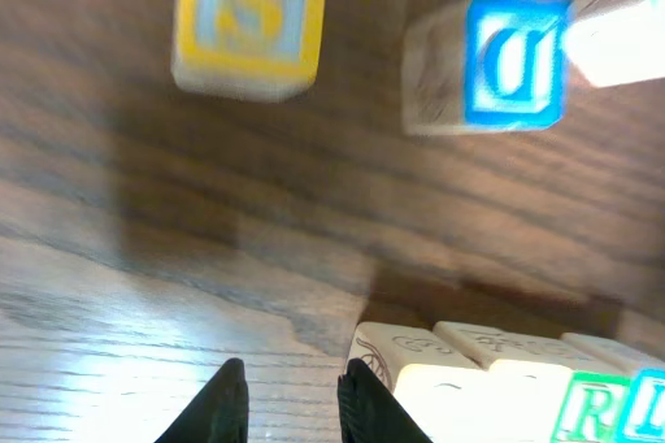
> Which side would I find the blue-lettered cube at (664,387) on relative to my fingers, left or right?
right
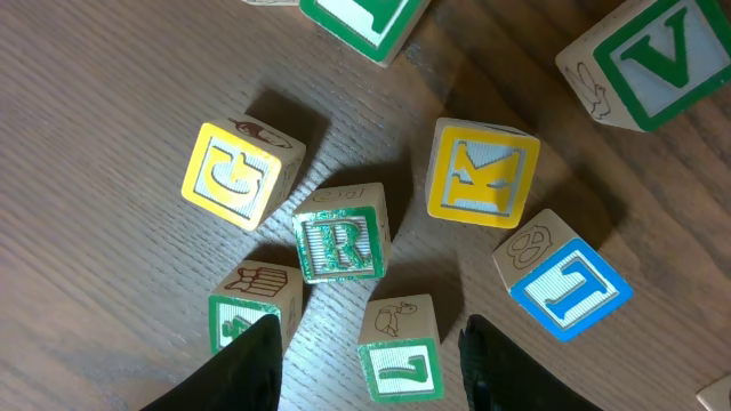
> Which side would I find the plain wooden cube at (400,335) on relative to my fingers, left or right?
right
